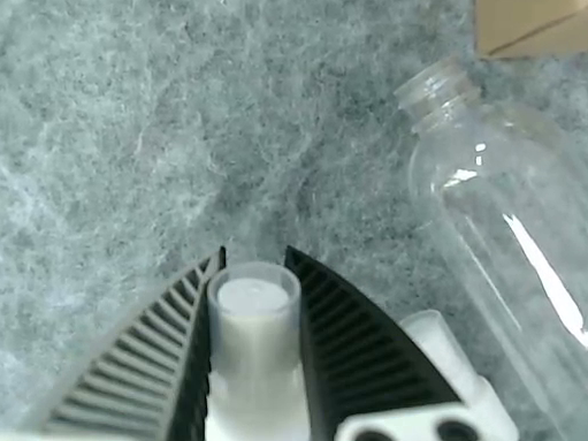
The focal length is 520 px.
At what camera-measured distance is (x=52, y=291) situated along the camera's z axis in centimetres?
15.9

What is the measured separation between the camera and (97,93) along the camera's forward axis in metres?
0.156

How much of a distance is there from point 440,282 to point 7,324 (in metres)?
0.133

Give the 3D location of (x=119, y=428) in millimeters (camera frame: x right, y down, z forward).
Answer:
(-27, 32, 81)

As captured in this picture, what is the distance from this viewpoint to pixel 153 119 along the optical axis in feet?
0.511

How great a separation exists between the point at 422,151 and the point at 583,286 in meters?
0.063

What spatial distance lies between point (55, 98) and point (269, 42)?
0.219ft

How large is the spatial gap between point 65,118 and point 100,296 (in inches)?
2.17

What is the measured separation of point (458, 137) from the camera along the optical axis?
0.510 ft

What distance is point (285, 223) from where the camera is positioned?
0.157 m

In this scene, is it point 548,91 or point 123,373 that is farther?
point 548,91

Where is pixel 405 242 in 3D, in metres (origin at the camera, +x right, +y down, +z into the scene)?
(0.034, 0.007, 0.157)

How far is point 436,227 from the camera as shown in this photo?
0.157 meters

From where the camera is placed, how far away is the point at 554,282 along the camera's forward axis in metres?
0.158

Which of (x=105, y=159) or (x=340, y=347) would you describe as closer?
(x=340, y=347)

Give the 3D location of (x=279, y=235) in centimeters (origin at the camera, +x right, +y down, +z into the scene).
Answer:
(-0.5, 0.5, 15.7)

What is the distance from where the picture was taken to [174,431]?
82 millimetres

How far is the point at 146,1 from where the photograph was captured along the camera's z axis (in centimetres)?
15.5

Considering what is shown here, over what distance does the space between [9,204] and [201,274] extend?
0.242ft

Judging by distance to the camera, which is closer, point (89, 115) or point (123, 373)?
point (123, 373)

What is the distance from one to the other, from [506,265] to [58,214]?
13.7 centimetres
